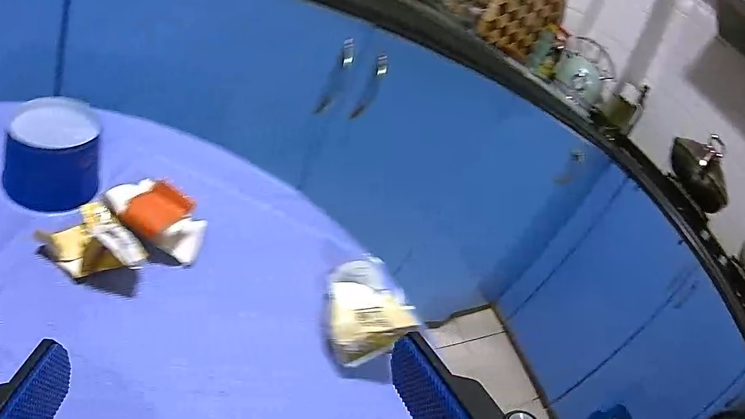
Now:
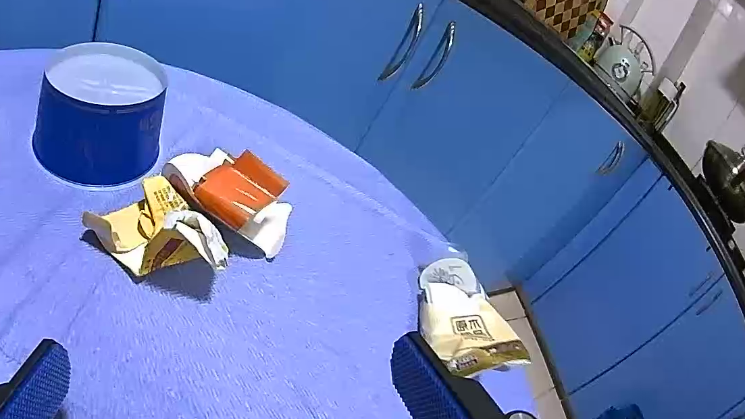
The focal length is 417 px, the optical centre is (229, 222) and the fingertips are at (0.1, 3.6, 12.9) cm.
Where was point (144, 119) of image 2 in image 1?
[82, 158]
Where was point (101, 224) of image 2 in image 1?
[50, 240]
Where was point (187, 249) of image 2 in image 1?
[113, 256]
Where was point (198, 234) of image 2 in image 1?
[116, 242]
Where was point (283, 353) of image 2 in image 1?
[199, 339]
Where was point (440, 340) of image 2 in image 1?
[340, 328]
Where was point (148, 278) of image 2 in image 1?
[86, 280]
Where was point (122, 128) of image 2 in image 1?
[65, 166]
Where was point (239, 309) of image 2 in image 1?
[159, 304]
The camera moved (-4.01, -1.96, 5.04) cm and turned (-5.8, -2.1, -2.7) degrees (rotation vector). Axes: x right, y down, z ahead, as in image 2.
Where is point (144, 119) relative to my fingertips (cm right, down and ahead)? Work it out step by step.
In image 1: (82, 158)
Lens distortion: too large to triangulate
Depth ≈ 21.5 cm
Right of the camera ≈ -4.5 cm
Down from the camera ≈ -5.5 cm
From the fingertips = (right, down, depth) − fingertips = (-4.5, -5.5, 21.5) − (0.1, 3.6, 12.9) = (-4.6, -9.1, 8.6) cm
Between the fingers? no
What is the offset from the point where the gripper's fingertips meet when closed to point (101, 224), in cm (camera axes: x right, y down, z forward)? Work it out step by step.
In image 1: (50, 240)
Lens distortion: small
Without the rotation = (50, 240) rotated by (5.8, 2.1, 2.7) degrees = (68, 190)
Disparity in y = 190 − 224 = -34 px
Pixels from centre = 190 − 222 = -32 px
Depth = (focal length × move down − pixels from centre × move ahead) ÷ disparity = (417 × (-1.96) − (-32) × 5.04) ÷ (-34) = (-817.32 − (-161.28)) ÷ (-34) = -656.04 ÷ (-34) = 19.3 cm
Right of the camera ≈ -6.1 cm
Down from the camera ≈ 0.1 cm
From the fingertips = (right, down, depth) − fingertips = (-6.1, 0.1, 19.3) − (0.1, 3.6, 12.9) = (-6.2, -3.5, 6.4) cm
Between the fingers? no
